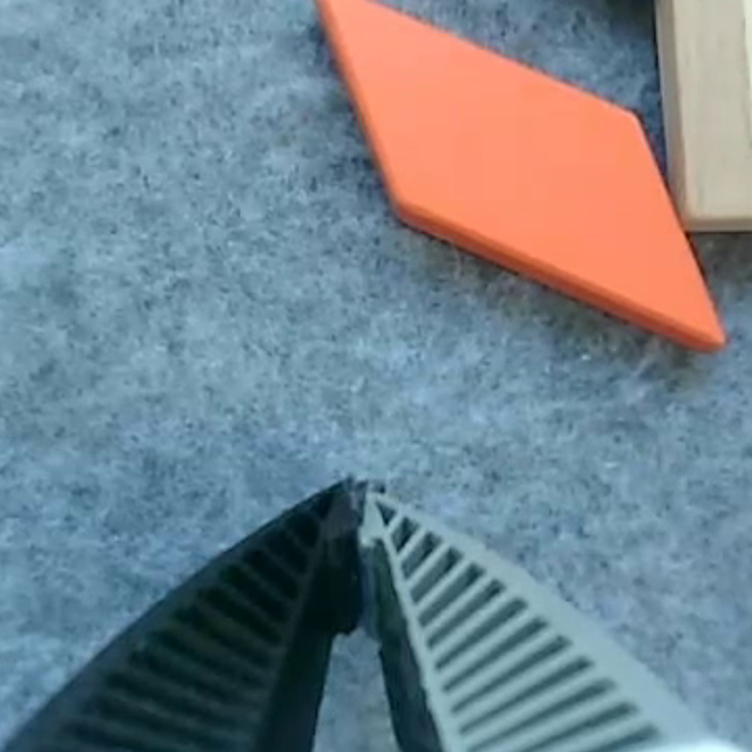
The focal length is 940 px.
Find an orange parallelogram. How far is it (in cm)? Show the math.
Location: (521, 170)
Edge pixels: (478, 256), (556, 80)
Apparent size = √((556 - 478)² + (256 - 80)²) = 193 px
Real size ≈ 2.7 cm
Depth = focal length · real size / apparent size = 940 · 2.7 / 193 = 13.2 cm
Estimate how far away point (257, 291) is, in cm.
13.4
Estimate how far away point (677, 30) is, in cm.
13.1
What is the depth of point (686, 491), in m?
0.130
